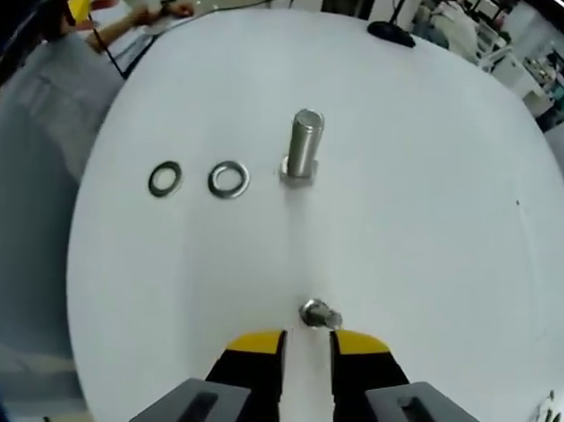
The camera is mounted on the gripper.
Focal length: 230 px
Operator: To head to the small bolt at x=320, y=313, should the large upright bolt at x=302, y=147 move down or up in the image?
Robot: down
Operator: Is the 3.6cm finger gap wide enough to fit the large upright bolt at x=302, y=147?
Robot: Yes
